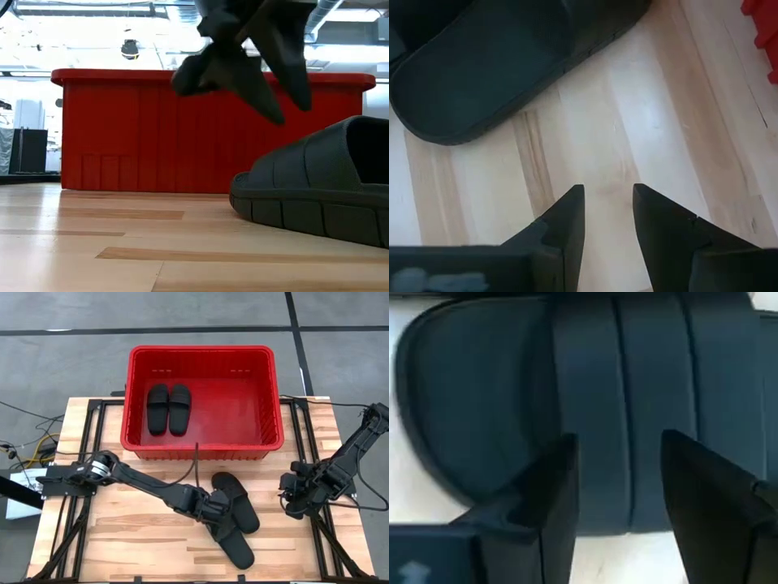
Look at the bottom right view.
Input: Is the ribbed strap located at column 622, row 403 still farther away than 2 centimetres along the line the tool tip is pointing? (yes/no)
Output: yes
